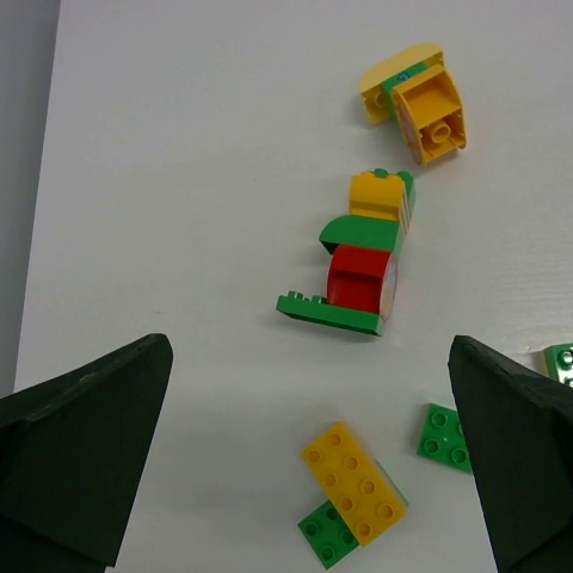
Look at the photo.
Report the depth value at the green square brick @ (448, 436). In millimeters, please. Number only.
272
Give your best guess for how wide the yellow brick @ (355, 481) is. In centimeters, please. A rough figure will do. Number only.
3
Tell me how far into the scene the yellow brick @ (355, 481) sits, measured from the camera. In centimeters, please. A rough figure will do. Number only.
27
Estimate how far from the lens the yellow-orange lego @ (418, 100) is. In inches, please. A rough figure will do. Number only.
12
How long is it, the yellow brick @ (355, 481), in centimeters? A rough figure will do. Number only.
6
